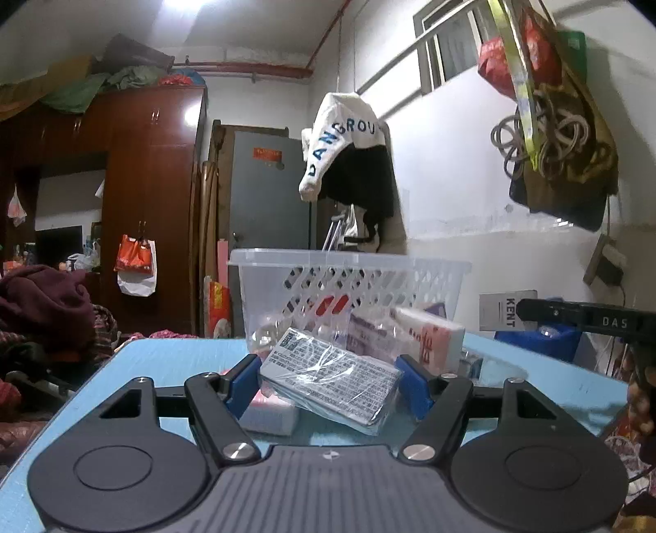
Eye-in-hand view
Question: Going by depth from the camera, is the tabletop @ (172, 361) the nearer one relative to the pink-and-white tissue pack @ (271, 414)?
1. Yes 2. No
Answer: 2

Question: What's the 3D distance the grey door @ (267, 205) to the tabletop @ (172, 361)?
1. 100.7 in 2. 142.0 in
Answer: 1

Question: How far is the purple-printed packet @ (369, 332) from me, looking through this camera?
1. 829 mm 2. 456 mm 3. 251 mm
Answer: 3

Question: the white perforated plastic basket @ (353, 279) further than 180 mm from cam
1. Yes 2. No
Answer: 1

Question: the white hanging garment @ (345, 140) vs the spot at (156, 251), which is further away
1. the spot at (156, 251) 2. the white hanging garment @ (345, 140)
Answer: 1

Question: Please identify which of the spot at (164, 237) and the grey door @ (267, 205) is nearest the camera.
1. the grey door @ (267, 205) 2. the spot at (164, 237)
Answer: 2

